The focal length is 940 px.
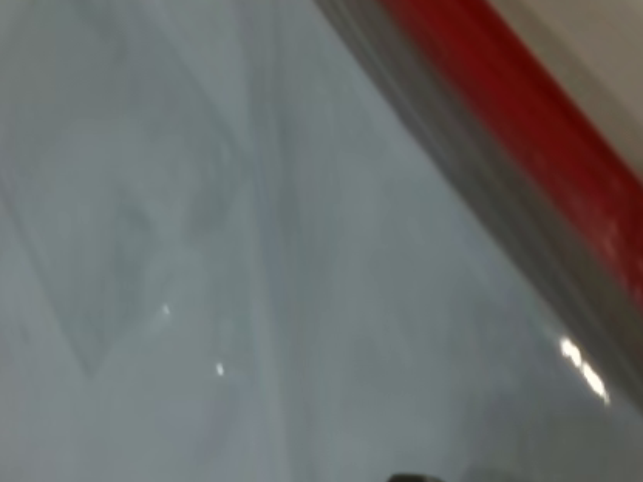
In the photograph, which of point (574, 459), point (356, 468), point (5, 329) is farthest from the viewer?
point (5, 329)

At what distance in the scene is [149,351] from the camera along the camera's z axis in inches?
8.11

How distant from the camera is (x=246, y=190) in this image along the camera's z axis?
0.192 m

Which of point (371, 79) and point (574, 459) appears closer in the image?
point (574, 459)

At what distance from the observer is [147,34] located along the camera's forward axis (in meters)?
0.217

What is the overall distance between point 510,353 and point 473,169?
0.032 meters

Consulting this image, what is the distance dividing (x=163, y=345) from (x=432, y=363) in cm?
7.0

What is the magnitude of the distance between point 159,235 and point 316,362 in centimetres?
5.2

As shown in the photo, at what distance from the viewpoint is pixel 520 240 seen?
5.93 inches

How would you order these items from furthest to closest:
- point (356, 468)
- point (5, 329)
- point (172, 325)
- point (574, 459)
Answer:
point (5, 329)
point (172, 325)
point (356, 468)
point (574, 459)

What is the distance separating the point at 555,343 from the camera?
14.5 cm

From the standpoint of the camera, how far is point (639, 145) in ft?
0.478

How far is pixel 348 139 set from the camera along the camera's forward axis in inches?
7.05

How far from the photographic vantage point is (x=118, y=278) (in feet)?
0.704

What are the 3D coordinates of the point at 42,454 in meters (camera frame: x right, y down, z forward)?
(-0.068, 0.052, 0.224)

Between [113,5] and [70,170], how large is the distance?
0.041 metres

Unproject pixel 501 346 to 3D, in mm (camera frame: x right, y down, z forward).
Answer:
(28, 17, 151)

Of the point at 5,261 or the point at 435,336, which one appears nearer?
the point at 435,336

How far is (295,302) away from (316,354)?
11 millimetres

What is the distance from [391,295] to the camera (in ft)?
0.554

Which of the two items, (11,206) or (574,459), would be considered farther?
(11,206)

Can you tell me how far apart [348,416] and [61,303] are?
90mm

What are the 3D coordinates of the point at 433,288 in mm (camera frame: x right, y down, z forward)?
(19, 8, 159)
